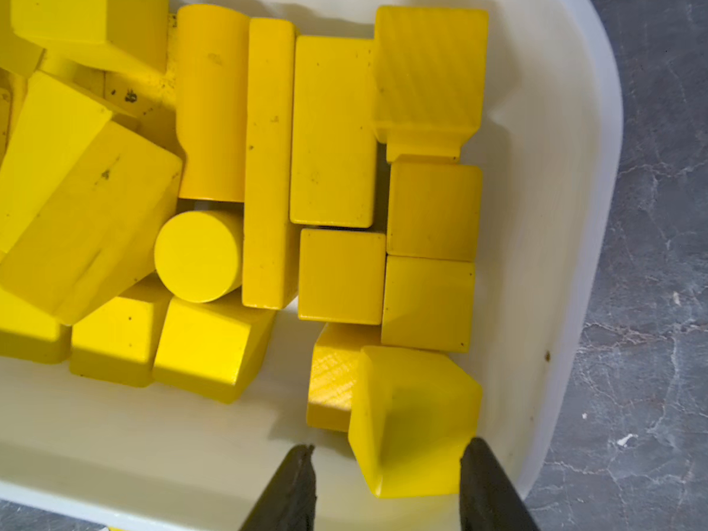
### Up-down offset from the TCP line to the white tray at <605, 153>, per the wrist camera?
up: 6.4 centimeters

### Is the white tray at <605, 153> on the gripper's right or left side?
right

### Along the line the hand is pointing, how far ahead of the fingertips does the white tray at <605, 153> lie?
3.4 centimeters

